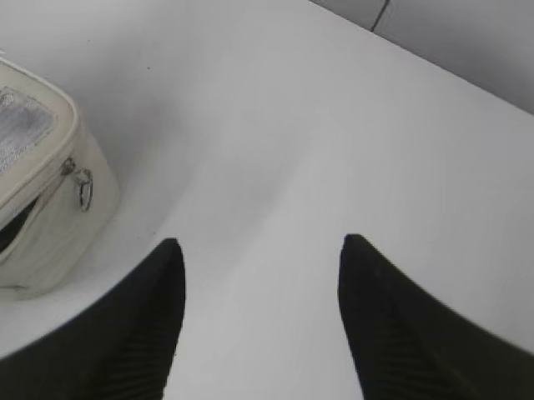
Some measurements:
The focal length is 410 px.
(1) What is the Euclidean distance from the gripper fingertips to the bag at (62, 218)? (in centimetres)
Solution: approx 20.8 centimetres
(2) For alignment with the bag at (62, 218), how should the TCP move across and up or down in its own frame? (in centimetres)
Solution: 13.4 centimetres left and 6.2 centimetres down
